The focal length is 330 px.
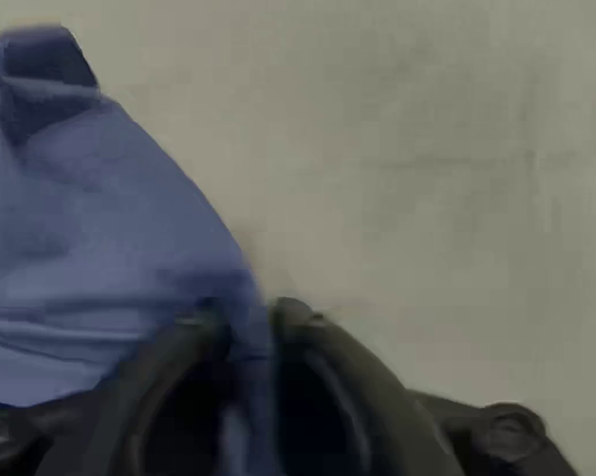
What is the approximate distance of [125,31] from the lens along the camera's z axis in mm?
171

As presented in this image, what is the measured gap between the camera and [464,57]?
172 millimetres

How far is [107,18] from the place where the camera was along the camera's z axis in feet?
0.585

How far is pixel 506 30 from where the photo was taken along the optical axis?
188 mm

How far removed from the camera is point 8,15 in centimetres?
19.0

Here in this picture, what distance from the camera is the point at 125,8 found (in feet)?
0.600

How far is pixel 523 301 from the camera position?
0.123 meters
